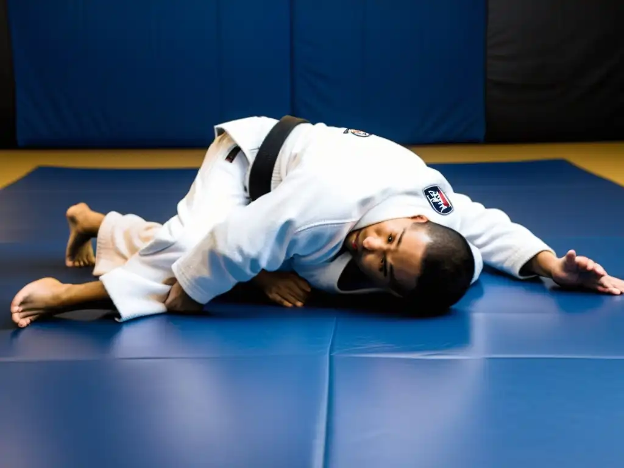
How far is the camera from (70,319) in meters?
2.21

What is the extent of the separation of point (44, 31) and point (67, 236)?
3.22 metres

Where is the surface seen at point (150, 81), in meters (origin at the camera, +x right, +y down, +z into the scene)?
(-1.20, -1.13, 5.95)

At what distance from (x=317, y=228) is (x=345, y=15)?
162 inches

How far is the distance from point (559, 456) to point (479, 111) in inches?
193

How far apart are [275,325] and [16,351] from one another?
650 millimetres

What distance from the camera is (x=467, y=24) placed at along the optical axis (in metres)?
5.99

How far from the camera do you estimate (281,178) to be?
2459 millimetres

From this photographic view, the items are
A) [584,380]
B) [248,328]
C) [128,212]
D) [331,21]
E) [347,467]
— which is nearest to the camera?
[347,467]

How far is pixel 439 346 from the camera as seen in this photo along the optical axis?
195cm

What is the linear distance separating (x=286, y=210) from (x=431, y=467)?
2.82 ft

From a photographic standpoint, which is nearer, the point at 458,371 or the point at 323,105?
the point at 458,371

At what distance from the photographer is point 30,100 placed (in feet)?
19.5

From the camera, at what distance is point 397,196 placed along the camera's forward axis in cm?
220

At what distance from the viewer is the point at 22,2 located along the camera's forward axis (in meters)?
5.85

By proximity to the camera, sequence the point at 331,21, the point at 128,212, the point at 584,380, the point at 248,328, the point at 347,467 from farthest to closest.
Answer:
the point at 331,21 > the point at 128,212 > the point at 248,328 > the point at 584,380 > the point at 347,467

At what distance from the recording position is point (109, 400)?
5.50 ft

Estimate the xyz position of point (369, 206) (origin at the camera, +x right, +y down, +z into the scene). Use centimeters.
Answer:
(16, -7, 216)

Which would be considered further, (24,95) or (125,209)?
(24,95)

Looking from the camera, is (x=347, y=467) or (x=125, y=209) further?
(x=125, y=209)

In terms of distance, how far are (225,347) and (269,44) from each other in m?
4.27

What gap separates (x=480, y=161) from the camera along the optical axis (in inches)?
210

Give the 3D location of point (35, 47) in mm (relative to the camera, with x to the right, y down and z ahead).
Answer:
(-2042, -1380, 5914)
